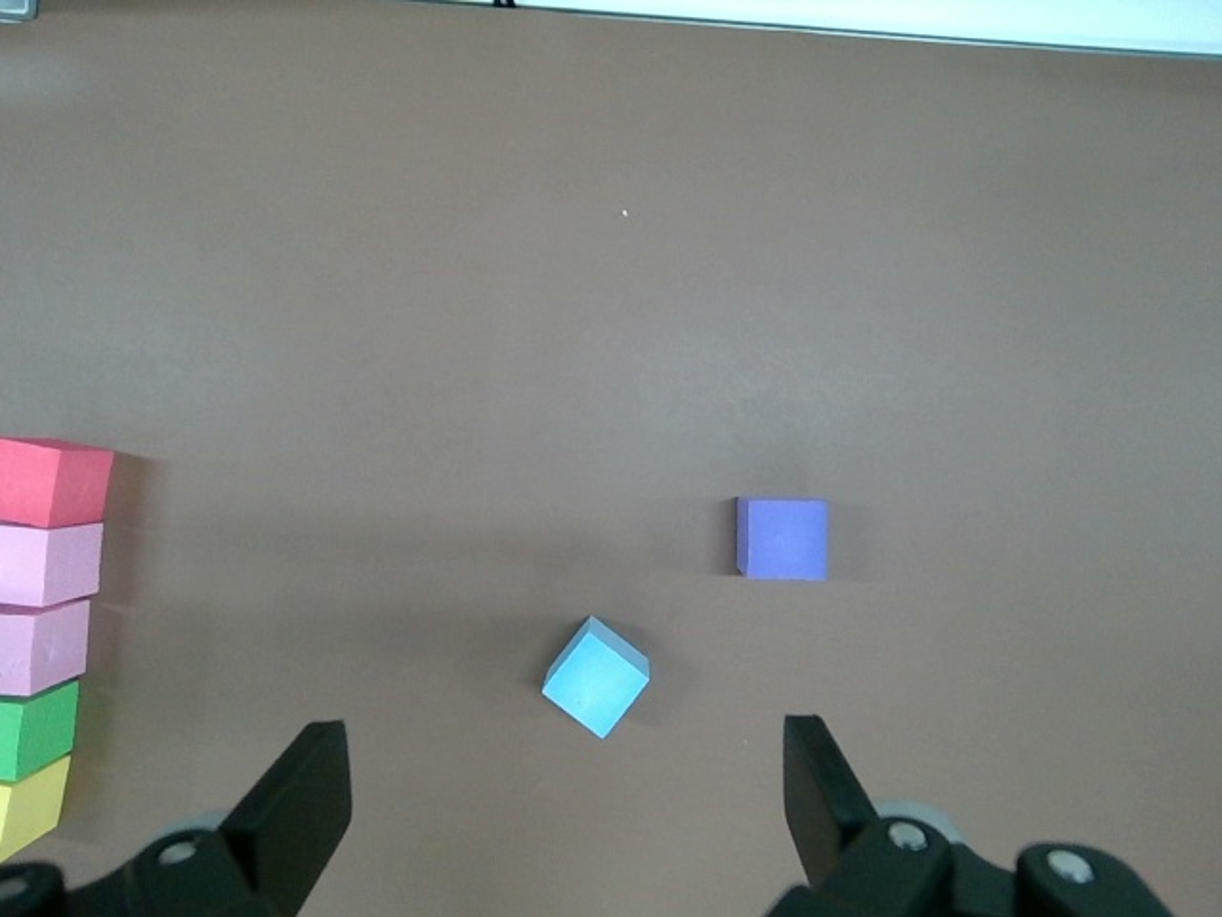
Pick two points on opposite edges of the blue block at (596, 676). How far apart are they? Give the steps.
Physical span ≈ 6.4 cm
Endpoints: (564, 652), (630, 703)
Span in pixels = √((630 − 564)² + (703 − 652)²) = 83 px
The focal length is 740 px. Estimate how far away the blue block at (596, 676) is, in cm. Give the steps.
Distance from the camera = focal length × physical span ÷ span in pixels = 740 × 6.4 ÷ 83 = 57.1 cm
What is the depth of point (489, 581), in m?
0.619
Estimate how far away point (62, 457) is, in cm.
56.8
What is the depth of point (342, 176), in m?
0.617
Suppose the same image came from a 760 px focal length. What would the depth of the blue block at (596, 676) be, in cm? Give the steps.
Distance from the camera = focal length × physical span ÷ span in pixels = 760 × 6.4 ÷ 83 = 58.6 cm
